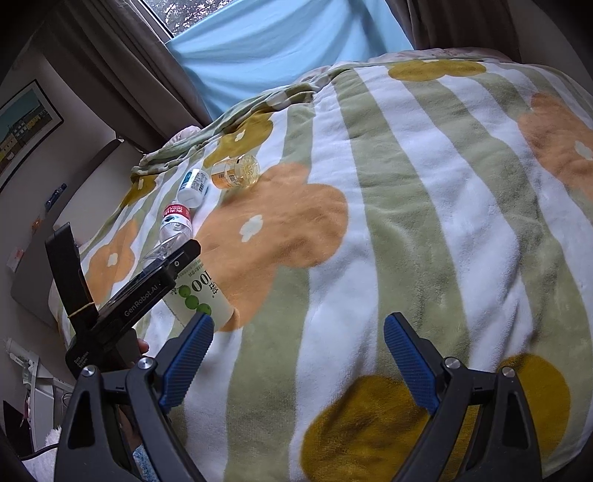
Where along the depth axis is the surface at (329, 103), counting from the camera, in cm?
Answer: Around 44.1 cm.
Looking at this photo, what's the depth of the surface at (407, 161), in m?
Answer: Around 0.249 m.
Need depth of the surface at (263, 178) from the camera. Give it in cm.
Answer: Around 40.3 cm.
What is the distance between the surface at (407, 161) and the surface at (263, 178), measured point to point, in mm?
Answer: Around 256 mm.
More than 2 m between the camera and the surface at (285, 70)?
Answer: No.
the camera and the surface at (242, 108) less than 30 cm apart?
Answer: No.
